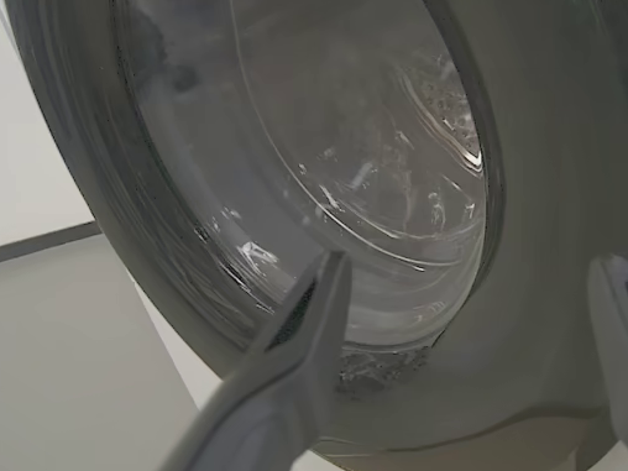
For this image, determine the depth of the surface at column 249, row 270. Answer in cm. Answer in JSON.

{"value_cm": 46.4}

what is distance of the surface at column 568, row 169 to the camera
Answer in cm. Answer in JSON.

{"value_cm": 19.5}

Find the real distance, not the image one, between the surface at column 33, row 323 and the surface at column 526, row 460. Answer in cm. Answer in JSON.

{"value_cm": 117.6}

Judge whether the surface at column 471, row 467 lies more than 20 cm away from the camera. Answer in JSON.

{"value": true}

